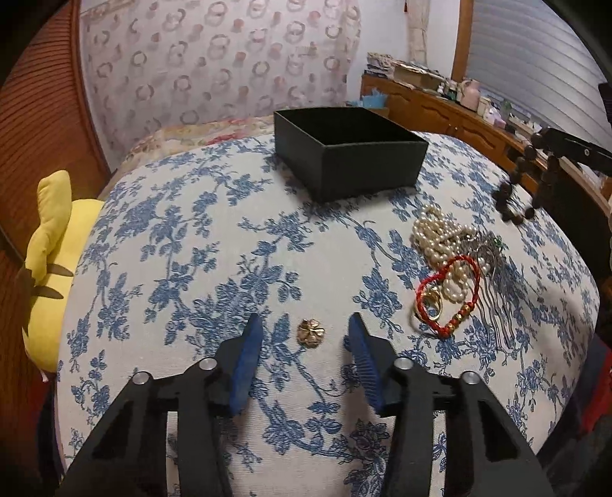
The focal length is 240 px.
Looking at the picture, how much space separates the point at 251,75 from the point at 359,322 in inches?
82.50

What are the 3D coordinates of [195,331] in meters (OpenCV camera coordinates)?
(-0.068, 0.044, 0.129)

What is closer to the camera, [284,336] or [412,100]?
[284,336]

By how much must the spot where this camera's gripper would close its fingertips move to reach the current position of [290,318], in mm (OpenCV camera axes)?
(-9, 0, 8)

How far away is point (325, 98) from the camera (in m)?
1.805

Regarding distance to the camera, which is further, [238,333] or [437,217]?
[437,217]

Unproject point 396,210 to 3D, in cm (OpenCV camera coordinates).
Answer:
(8.6, -4.8, 20.9)

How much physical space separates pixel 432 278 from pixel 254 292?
122mm

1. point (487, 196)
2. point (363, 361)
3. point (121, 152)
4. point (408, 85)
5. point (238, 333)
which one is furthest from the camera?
point (121, 152)

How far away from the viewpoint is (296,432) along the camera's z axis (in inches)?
3.75

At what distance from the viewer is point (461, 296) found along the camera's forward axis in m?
0.147

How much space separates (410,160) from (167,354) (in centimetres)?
26.5

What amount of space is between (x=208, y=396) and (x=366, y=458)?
3.43 inches

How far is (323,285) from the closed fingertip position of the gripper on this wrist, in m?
0.032

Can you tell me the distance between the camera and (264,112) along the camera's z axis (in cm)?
175.6

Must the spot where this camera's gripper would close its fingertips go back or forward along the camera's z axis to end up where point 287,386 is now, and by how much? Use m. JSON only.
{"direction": "back", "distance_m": 0.019}

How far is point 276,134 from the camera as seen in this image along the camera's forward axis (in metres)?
0.250

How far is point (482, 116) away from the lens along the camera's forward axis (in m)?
1.019

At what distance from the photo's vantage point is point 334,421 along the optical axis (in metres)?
0.099

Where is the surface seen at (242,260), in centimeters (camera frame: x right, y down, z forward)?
(-4.5, 0.0, 16.5)

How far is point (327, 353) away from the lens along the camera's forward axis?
12.4cm

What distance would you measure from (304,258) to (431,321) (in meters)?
0.097

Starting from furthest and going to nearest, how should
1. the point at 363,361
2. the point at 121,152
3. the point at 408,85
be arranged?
the point at 121,152, the point at 408,85, the point at 363,361

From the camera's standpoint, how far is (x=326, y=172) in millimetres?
182

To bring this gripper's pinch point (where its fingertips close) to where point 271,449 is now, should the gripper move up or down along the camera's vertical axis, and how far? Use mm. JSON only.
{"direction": "down", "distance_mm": 60}

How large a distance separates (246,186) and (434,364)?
22.5cm

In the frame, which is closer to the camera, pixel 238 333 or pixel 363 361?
pixel 363 361
